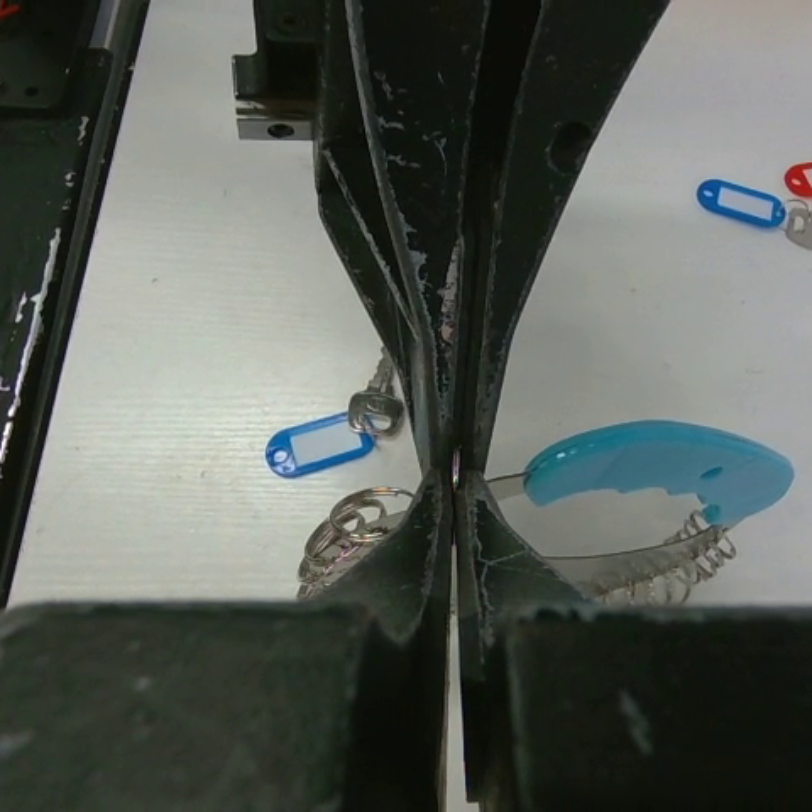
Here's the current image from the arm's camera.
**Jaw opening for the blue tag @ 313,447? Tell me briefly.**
About 2.1 cm across.

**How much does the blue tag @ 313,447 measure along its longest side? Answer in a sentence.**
I make the blue tag @ 313,447 about 4.1 cm.

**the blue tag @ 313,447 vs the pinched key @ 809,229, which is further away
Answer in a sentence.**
The pinched key sits farther back.

